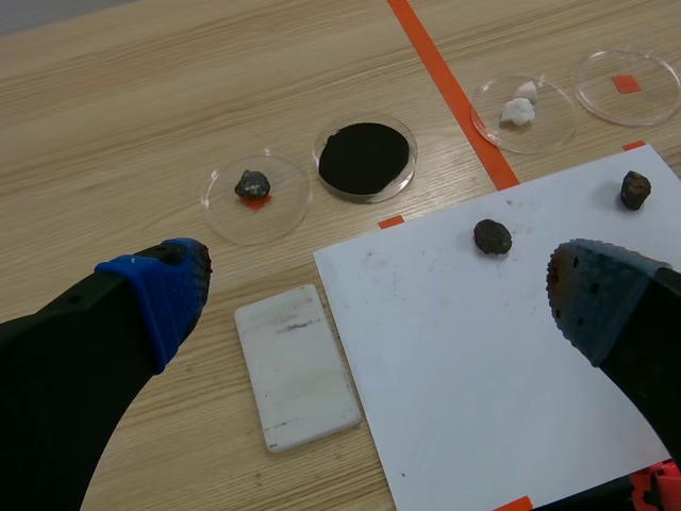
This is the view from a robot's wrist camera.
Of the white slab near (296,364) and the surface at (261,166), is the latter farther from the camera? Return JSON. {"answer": true}
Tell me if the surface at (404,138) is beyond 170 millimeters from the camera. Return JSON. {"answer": true}
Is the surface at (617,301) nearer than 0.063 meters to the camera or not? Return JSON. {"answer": false}
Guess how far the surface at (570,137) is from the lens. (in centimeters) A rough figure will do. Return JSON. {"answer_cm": 36}
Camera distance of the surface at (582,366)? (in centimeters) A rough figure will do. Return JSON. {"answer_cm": 28}
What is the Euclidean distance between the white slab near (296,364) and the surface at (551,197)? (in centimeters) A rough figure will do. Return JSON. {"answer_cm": 24}
